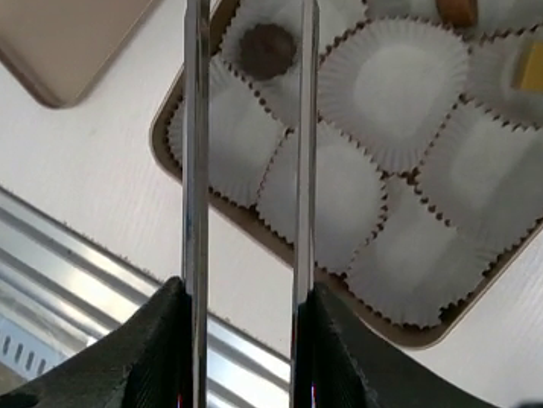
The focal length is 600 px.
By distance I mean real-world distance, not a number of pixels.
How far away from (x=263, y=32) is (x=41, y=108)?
173 millimetres

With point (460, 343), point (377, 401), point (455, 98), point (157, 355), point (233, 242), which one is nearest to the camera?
point (377, 401)

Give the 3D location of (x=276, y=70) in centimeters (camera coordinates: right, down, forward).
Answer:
(0.2, -7.1, 32.2)

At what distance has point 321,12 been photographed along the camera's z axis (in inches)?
11.88

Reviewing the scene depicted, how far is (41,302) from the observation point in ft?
1.414

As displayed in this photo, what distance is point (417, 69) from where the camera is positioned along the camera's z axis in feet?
0.970

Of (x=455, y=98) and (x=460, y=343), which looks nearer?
(x=455, y=98)

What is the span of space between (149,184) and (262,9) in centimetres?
13.6

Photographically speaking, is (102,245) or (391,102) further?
(102,245)

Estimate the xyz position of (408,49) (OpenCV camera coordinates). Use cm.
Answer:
(6.7, -7.5, 29.4)

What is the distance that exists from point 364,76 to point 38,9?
0.728ft

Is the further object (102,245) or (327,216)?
(102,245)

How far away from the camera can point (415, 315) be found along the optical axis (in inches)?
12.30

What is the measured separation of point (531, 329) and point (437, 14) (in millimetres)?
176

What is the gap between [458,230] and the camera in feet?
0.980

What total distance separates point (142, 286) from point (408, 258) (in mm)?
186

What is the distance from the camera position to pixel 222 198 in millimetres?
335

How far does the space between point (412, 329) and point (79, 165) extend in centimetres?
23.9

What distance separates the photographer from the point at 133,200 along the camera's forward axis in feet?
1.282

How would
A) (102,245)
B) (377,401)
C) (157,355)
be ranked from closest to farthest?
(377,401) → (157,355) → (102,245)

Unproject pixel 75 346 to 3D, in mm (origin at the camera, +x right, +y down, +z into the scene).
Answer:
(-143, 104, 429)

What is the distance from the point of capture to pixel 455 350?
1.128 ft

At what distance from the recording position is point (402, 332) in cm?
31.0
